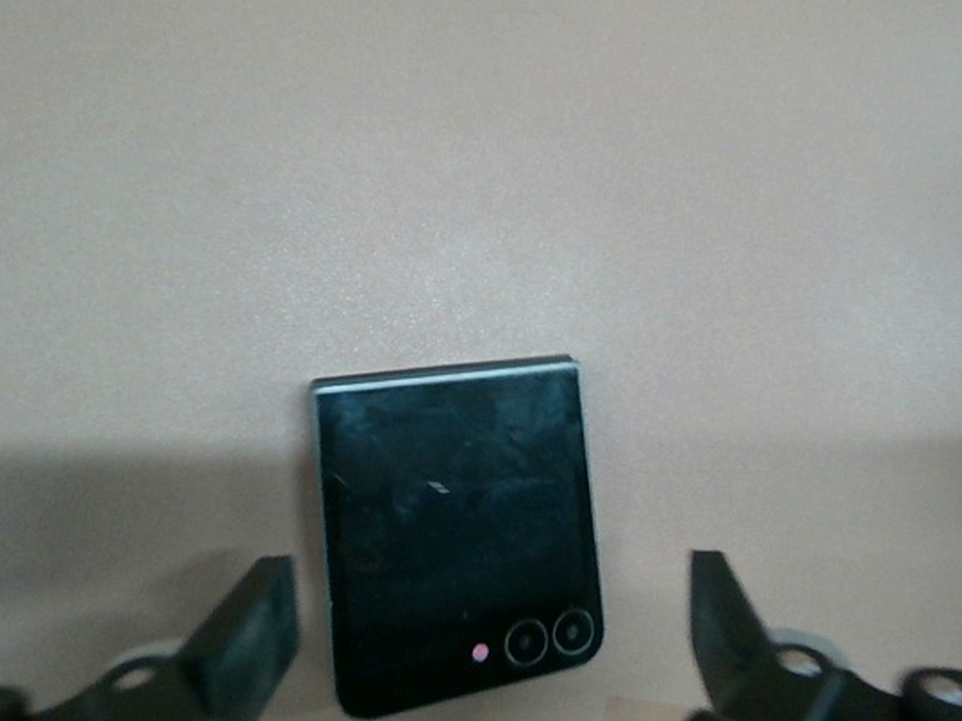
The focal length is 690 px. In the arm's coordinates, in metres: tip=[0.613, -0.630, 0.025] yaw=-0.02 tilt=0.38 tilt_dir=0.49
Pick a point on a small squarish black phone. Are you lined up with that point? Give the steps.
Small squarish black phone: pixel (456, 530)
Spot straight below the gripper: (478, 552)
Offset right in the image ≈ -0.006 m
Offset up in the image ≈ 0.006 m
Image right, in the arm's axes = (cos(yaw), sin(yaw)) = (cos(-0.02), sin(-0.02)) = (1.000, -0.020)
Image up, in the arm's axes = (-sin(yaw), cos(yaw)) = (0.020, 1.000)
Move = offset right · image right + offset up · image up = -0.006 · (1.000, -0.020) + 0.006 · (0.020, 1.000) = (-0.006, 0.006) m
Target = tip + move = (0.613, -0.630) + (-0.006, 0.006) = (0.607, -0.624) m
Length of the move = √((-0.006)² + 0.006²) = 0.008 m
Lined up (within 0.02 m)? 0.008 < 0.02, so yes
